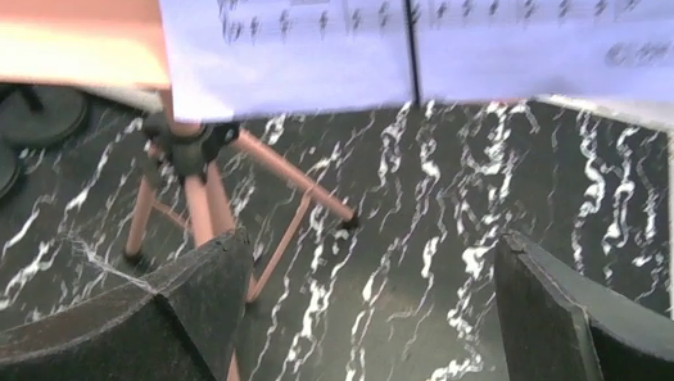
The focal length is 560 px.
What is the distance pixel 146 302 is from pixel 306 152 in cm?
65.5

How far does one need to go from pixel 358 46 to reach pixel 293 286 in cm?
46.3

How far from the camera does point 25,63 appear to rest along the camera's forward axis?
0.244 metres

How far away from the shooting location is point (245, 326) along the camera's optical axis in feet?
2.025

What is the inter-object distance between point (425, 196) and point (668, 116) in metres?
0.397

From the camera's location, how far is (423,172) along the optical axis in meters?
0.726

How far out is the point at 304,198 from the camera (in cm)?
70.0

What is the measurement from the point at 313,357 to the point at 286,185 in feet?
0.728

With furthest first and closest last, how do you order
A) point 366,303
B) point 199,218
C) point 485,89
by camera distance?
point 366,303 > point 199,218 > point 485,89

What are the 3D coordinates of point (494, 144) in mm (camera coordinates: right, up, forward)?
(219, 64, 749)

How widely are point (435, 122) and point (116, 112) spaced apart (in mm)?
438

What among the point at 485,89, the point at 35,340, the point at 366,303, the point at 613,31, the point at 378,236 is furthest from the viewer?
the point at 378,236

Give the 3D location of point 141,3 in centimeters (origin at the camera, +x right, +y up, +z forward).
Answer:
(-8.4, 8.2, 24.9)

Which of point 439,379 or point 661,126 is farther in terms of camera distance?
point 661,126

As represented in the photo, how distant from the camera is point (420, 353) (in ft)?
1.953

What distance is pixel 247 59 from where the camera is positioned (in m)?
0.222

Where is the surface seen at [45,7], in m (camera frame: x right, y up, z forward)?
(-0.128, 0.081, 0.258)

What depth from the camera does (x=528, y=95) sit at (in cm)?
20.9

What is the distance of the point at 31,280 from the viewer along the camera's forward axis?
65.4 centimetres

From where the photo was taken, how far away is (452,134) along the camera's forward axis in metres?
0.760

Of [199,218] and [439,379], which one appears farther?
[439,379]

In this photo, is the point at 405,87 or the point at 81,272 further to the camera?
the point at 81,272

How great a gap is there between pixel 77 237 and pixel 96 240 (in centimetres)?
2.3
